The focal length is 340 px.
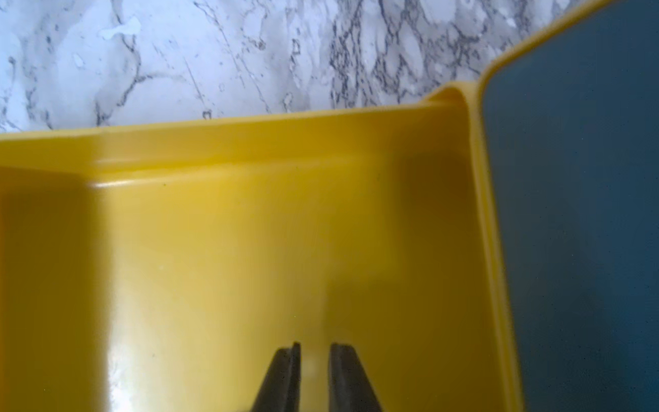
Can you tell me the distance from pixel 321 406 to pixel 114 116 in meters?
0.131

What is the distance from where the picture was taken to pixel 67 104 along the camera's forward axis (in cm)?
12.1

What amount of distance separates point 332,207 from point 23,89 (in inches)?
4.96

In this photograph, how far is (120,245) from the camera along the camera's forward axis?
0.407 feet

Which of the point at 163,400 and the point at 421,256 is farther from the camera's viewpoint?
the point at 421,256

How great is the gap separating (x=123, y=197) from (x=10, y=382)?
67 mm

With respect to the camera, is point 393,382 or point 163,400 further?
point 393,382

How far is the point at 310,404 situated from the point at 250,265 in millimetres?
54

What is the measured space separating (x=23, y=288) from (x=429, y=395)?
0.524 ft

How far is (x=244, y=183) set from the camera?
136 millimetres

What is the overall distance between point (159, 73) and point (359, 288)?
0.116 metres

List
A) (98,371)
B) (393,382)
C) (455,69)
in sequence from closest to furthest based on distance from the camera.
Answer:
(98,371) → (393,382) → (455,69)

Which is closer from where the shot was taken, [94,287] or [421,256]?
[94,287]

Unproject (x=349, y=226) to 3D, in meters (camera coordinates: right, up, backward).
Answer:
(0.008, -0.007, -0.146)

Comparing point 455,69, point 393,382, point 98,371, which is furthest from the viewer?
point 455,69

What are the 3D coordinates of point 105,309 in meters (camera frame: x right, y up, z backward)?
(-0.082, -0.035, -0.122)

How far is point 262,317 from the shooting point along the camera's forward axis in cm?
13.7

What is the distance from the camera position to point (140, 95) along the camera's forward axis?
128 millimetres

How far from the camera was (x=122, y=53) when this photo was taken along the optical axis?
12.7cm

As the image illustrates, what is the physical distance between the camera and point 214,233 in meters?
0.133

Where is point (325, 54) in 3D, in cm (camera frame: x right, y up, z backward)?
(-0.2, 6.5, -15.1)

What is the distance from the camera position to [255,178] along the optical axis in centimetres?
13.7

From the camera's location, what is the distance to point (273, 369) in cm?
8.6
